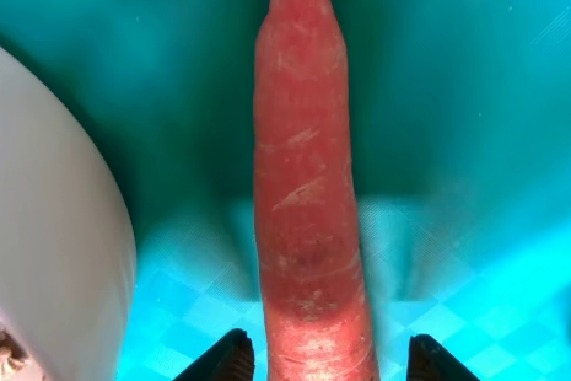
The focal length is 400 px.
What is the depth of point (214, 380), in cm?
6.9
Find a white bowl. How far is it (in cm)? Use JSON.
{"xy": [37, 237], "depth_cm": 5.7}
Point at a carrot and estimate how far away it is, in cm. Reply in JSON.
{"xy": [323, 373], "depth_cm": 8.5}
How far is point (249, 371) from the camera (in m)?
0.095
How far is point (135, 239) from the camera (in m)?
0.095
